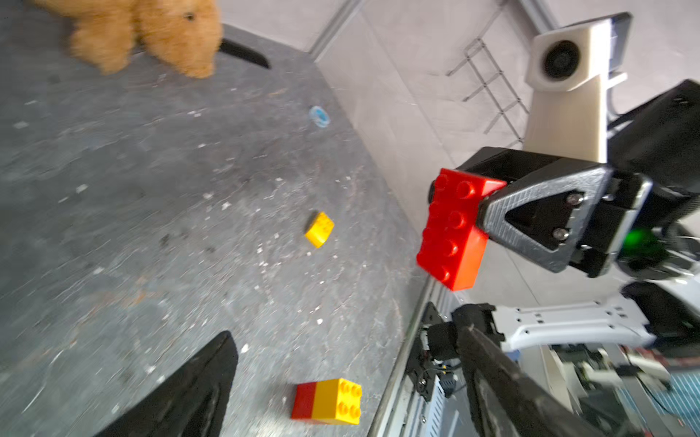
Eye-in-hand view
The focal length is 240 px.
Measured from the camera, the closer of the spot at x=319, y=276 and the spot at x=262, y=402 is the spot at x=262, y=402.
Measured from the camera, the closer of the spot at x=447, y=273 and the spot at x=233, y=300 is the spot at x=447, y=273.
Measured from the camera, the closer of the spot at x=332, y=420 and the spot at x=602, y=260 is the spot at x=602, y=260.
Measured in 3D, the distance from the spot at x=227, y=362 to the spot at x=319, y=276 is 0.308 m.
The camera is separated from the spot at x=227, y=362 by 0.090 m.
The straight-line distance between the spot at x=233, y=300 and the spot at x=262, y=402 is 0.106 m.
